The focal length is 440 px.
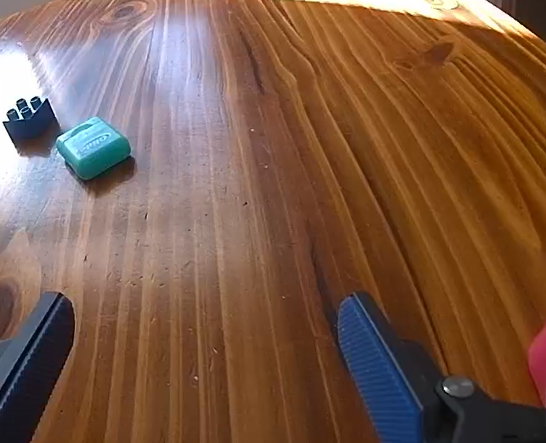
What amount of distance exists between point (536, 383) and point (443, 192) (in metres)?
0.116

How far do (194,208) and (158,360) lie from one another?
0.091 meters

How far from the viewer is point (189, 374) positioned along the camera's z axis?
0.172 metres

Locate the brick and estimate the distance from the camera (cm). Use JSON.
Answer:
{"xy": [28, 117], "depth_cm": 29.9}

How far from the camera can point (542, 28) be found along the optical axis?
1230 millimetres

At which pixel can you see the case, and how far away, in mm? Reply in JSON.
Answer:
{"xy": [93, 147], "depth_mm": 260}

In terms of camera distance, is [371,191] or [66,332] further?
[371,191]

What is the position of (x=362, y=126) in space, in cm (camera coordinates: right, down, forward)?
(5.9, -6.0, 27.8)

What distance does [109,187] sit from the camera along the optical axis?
0.257m

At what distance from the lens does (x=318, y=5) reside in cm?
43.9

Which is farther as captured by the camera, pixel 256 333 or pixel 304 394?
pixel 256 333

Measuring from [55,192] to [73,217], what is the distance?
0.110ft

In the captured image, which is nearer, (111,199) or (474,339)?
(474,339)

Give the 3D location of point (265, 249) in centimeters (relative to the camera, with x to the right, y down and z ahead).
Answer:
(-0.4, 1.4, 21.5)

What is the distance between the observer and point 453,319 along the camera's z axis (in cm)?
17.8

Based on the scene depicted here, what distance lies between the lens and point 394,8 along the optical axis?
1.378 feet

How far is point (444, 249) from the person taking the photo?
0.204 metres

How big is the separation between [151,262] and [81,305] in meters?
0.042

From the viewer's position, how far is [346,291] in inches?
7.66
